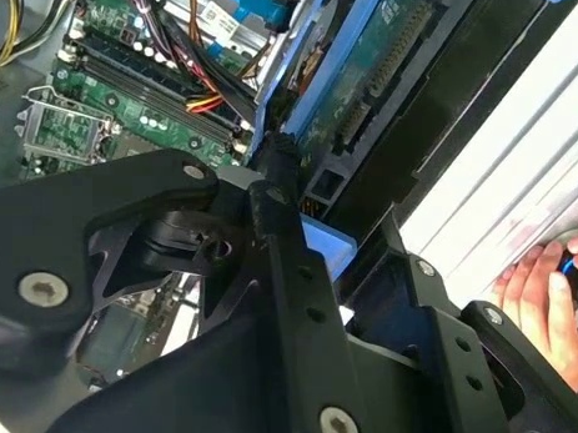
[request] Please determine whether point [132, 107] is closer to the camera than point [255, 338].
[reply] no
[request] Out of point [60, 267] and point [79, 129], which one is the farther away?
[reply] point [79, 129]
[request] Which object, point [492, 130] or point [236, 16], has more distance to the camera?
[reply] point [492, 130]
